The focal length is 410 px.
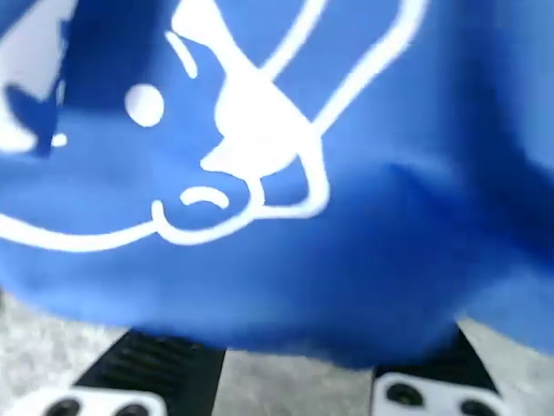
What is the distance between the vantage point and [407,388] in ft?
0.251

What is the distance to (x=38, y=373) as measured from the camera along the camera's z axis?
0.458 feet

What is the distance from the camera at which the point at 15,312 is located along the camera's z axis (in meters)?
0.130

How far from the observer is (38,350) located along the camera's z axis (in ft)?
0.447

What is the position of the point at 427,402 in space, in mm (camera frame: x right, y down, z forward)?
(26, 33, 72)

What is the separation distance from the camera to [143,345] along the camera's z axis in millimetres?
92

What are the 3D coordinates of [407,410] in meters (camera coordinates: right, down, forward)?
(0.022, 0.034, 0.071)

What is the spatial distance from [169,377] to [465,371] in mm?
58

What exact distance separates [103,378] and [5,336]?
0.253 feet

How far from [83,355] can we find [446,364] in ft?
0.371

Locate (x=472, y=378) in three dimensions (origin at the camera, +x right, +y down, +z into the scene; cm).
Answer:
(3.7, 3.2, 8.1)

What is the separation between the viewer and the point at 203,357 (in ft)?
0.308

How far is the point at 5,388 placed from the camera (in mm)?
141

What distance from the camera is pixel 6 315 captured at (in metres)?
0.131

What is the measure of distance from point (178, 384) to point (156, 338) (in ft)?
0.052

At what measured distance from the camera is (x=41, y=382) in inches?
5.54
